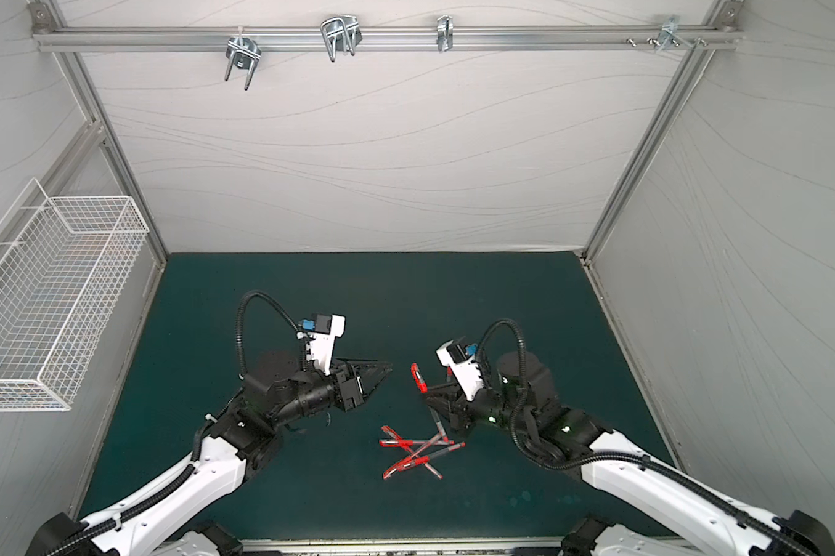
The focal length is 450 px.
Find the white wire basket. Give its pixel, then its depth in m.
(18, 329), 0.690 m
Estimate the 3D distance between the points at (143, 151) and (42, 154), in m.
0.238
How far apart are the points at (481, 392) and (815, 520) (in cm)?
37.7
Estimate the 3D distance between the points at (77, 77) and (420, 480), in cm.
101.4
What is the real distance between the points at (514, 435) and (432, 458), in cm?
29.5
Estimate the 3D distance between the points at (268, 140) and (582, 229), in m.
0.857
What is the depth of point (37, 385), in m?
0.548
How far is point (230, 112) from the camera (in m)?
0.954
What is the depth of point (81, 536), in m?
0.418
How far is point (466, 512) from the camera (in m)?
0.827
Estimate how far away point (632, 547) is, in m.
0.604
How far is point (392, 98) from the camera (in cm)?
92.4
